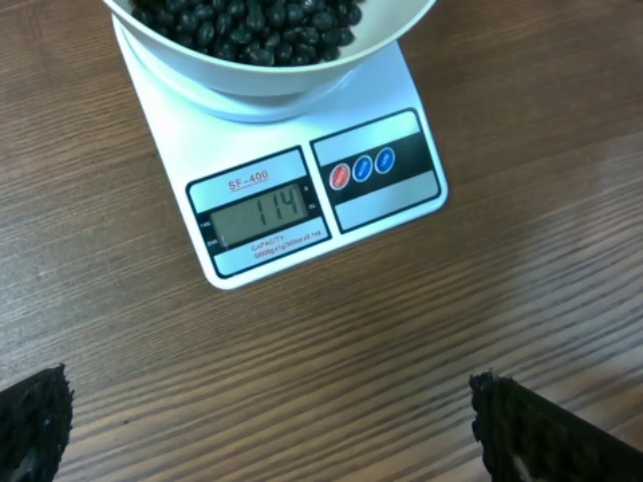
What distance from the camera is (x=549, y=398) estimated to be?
0.292 meters

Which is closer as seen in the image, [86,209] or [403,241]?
[86,209]

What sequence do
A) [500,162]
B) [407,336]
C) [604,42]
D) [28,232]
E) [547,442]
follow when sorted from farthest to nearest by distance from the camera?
[604,42] → [500,162] → [407,336] → [28,232] → [547,442]

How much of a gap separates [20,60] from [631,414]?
1.444 feet

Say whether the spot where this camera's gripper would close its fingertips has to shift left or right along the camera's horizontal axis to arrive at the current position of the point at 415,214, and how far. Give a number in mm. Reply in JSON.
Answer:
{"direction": "right", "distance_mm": 65}

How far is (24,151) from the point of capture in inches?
9.01

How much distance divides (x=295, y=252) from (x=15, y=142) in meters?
0.169

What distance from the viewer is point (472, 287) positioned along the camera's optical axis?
0.285 metres

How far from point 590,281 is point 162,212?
0.280m

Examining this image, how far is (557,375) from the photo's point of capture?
29.4 centimetres

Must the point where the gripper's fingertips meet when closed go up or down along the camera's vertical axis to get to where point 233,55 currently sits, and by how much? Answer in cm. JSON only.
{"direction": "up", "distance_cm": 12.0}

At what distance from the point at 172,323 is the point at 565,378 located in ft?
0.829

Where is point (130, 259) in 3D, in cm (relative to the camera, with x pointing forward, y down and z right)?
(23.8, 1.0, -10.8)

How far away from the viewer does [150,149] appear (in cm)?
24.5

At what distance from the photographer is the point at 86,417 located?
0.744 ft

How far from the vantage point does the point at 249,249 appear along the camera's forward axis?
236 millimetres

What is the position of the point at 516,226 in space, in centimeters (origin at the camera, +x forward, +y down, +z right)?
(29.5, -0.9, 12.6)

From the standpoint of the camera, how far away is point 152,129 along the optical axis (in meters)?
0.225

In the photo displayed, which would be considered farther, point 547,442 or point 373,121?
point 373,121

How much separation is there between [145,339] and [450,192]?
0.679 feet

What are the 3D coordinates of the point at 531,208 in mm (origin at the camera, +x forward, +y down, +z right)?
(298, -22, 137)

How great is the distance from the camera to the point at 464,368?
27.9cm

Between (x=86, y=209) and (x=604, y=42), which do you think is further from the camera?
(x=604, y=42)

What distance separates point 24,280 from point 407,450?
243 millimetres

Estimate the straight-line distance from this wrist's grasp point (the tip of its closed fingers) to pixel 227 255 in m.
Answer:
0.147

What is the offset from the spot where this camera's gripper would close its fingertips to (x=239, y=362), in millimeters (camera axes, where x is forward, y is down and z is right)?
(153, 36, -38)

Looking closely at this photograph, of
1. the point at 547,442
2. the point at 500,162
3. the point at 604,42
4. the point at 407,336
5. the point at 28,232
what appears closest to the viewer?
the point at 547,442
